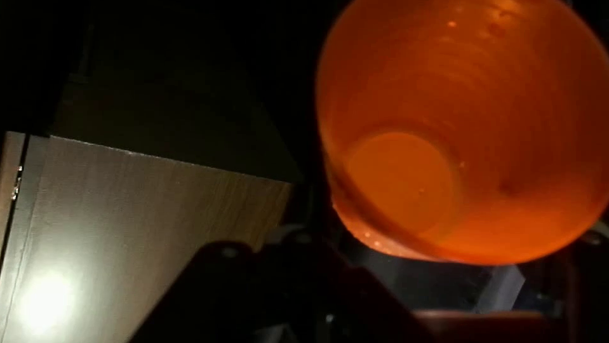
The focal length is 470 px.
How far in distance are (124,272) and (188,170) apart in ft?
0.639

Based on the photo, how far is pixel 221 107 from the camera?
0.874 metres

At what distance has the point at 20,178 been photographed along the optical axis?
589 millimetres

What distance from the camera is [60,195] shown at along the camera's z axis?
0.615 meters

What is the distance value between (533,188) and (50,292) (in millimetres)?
721

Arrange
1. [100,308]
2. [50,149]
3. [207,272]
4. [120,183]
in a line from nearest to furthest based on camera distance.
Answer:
[207,272], [50,149], [120,183], [100,308]

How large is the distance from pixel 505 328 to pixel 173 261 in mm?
691

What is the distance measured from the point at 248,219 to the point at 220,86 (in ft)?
1.165

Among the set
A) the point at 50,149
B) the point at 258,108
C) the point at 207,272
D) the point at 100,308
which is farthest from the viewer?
the point at 258,108

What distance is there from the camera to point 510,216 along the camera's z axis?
0.486ft

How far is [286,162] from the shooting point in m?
0.775

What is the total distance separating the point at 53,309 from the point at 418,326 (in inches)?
29.82

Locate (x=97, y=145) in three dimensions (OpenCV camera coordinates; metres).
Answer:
(-0.257, -0.032, 0.595)

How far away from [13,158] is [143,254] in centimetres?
22.0

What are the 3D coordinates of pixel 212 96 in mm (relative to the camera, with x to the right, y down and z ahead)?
(-177, -146, 908)

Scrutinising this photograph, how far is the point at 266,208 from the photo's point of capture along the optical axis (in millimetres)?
726

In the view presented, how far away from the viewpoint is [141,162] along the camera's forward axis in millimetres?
624

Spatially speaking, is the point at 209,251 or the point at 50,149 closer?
the point at 209,251

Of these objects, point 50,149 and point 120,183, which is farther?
point 120,183

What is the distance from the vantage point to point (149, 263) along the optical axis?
0.717 meters

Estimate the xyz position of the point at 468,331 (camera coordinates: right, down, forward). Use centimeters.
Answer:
(3.2, 3.1, 9.0)

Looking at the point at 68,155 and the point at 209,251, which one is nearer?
the point at 209,251

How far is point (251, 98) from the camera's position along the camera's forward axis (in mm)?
977
